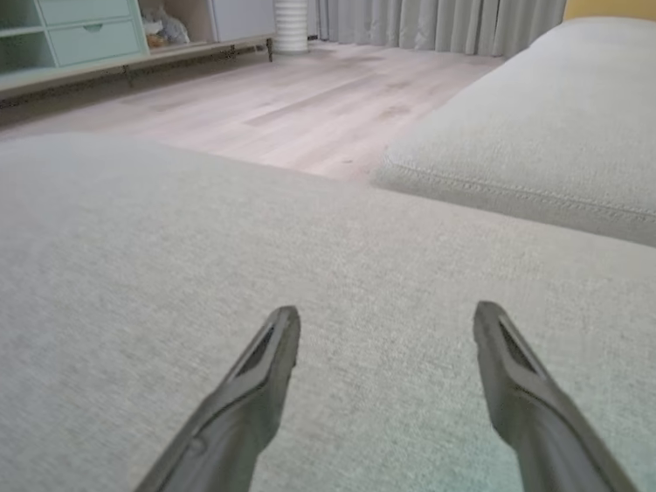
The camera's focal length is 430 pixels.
1. The spot at pixel x=493, y=29 closer than 100 centimeters to the lens? Return JSON.
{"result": false}
2. Identify the one closer to the camera: the spot at pixel x=5, y=315 or the spot at pixel x=477, y=405. Return JSON.
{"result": "spot at pixel x=477, y=405"}
3. How far from the camera would you say the spot at pixel x=602, y=250 is (centimetres)? Return JSON.
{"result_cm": 23.5}
4. How far into the scene is the spot at pixel x=409, y=403, counting from the camera (centimetres)? Return JSON.
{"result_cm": 14.1}
5. Less than 50 centimeters between the lens and the spot at pixel x=567, y=244? Return JSON.
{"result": true}
